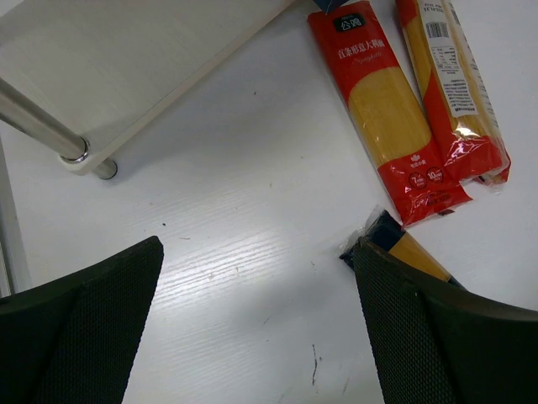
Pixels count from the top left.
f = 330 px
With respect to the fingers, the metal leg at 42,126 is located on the left.
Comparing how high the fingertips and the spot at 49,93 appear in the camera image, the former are lower.
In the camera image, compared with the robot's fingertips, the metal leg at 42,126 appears higher.
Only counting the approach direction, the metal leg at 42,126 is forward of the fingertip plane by 12.6 cm.
